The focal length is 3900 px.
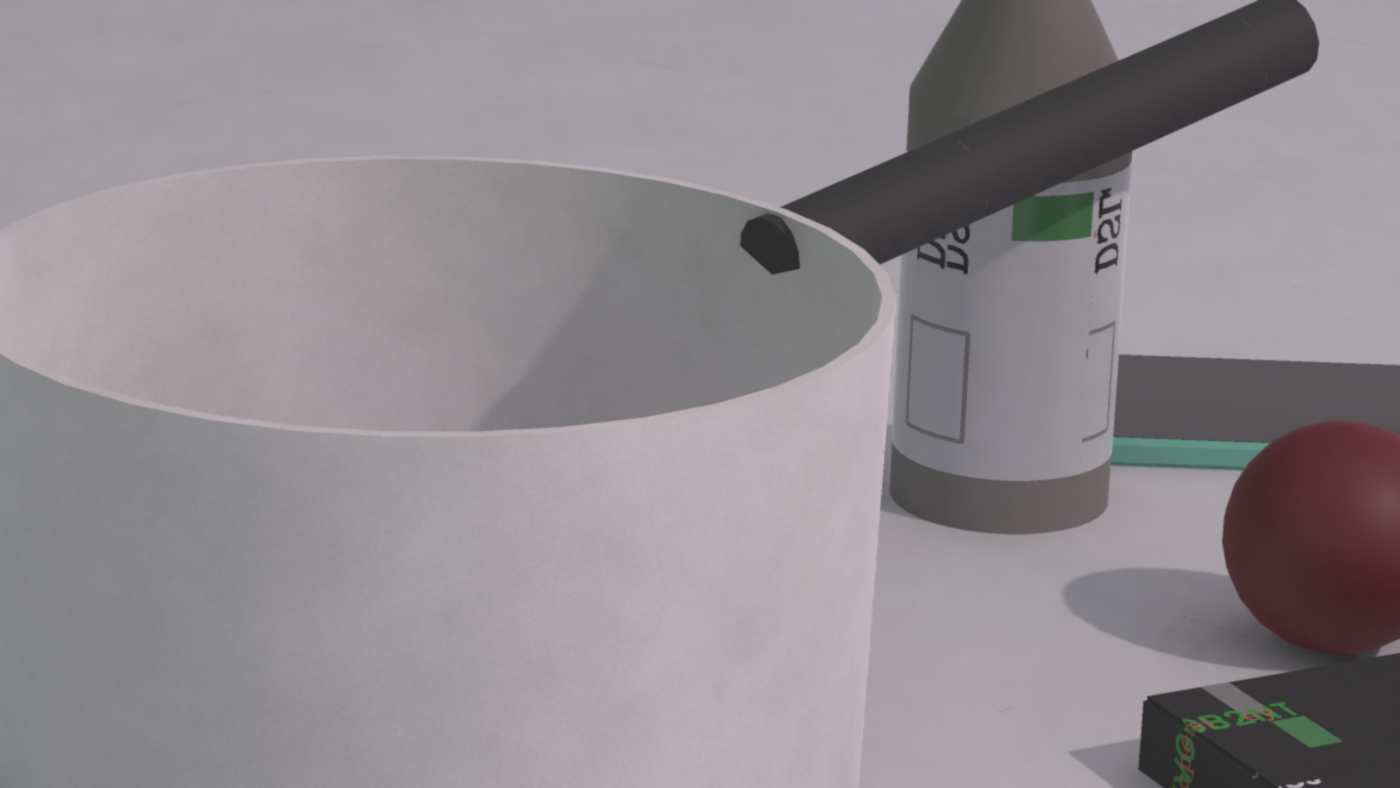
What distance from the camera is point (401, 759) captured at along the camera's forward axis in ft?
2.497

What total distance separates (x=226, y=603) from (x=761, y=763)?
0.386 ft

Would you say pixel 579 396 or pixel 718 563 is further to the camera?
pixel 579 396

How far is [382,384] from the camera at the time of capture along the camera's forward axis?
939 millimetres

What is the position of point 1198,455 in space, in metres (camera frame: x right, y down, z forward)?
(0.137, 0.017, 1.073)

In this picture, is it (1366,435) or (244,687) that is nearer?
(244,687)

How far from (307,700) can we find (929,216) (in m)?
0.222

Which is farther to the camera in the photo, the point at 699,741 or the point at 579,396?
the point at 579,396

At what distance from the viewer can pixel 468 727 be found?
76.0 centimetres

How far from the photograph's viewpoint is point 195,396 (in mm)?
919

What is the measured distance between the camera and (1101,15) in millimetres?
1592

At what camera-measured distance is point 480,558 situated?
29.43 inches

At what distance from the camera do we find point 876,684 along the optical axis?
92.5 centimetres

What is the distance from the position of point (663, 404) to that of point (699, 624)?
160mm

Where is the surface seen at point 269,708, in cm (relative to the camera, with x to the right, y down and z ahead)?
(-8.4, 6.1, 76.1)

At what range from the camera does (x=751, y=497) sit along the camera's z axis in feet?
2.533

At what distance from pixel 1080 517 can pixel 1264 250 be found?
275mm

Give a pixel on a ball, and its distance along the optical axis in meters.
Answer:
(1320, 537), 0.921 meters
